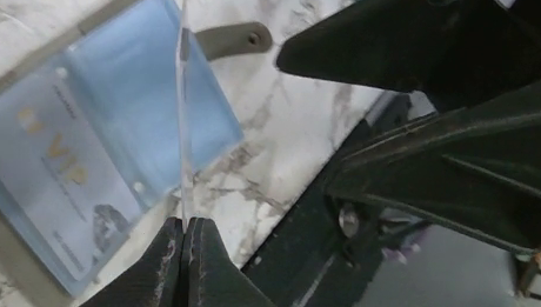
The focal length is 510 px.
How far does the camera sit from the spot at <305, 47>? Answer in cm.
20.7 cm.
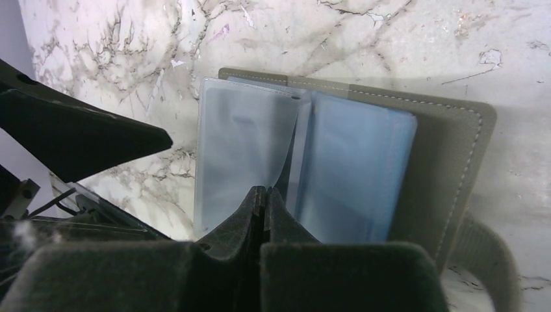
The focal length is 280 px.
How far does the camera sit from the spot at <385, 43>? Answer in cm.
12.6 cm.
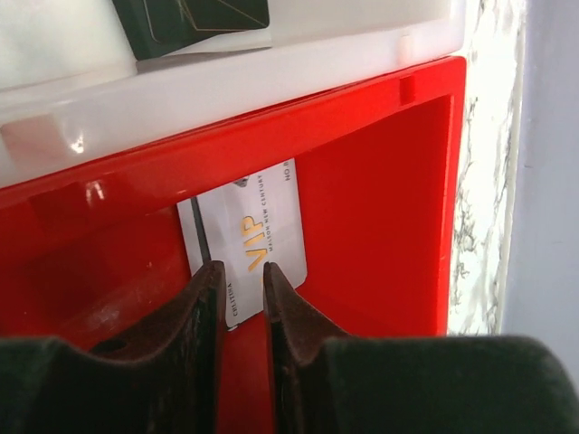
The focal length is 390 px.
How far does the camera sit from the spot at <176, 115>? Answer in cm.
6.6 cm.
